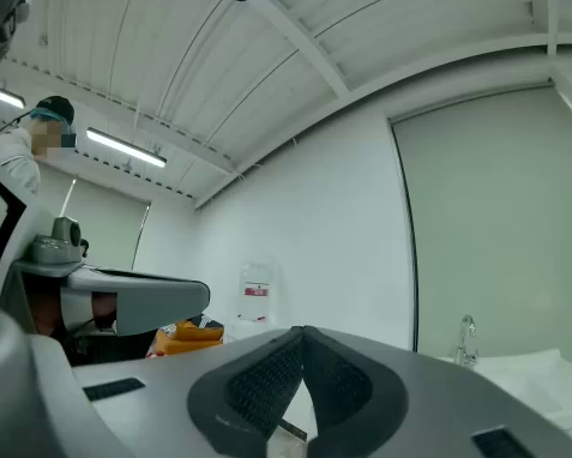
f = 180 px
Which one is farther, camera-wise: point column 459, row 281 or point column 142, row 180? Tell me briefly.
Looks like point column 142, row 180.

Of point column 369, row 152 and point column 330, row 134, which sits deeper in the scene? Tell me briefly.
The more distant is point column 330, row 134.

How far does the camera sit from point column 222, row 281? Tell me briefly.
Approximately 2.28 m.

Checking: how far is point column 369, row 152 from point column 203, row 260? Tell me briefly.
Estimated: 2.97 m.

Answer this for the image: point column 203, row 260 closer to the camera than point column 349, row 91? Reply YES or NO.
NO.

